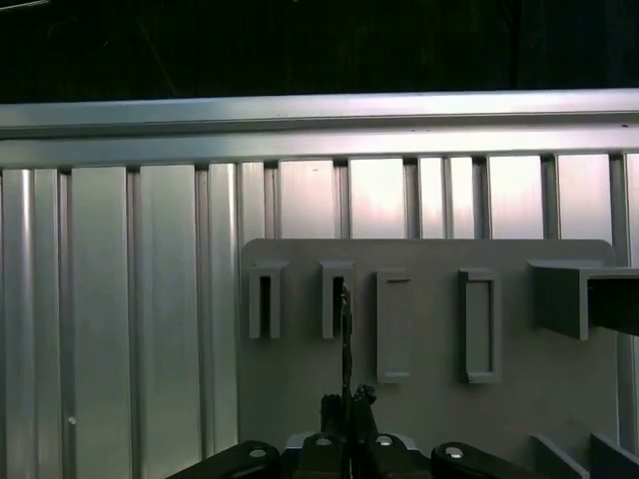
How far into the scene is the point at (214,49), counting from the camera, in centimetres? 102.8
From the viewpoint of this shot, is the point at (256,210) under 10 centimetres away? no
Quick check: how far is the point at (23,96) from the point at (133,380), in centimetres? 114.7
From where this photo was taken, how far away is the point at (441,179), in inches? 8.9
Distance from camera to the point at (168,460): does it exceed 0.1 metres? yes
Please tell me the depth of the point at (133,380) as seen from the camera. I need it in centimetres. 22.1
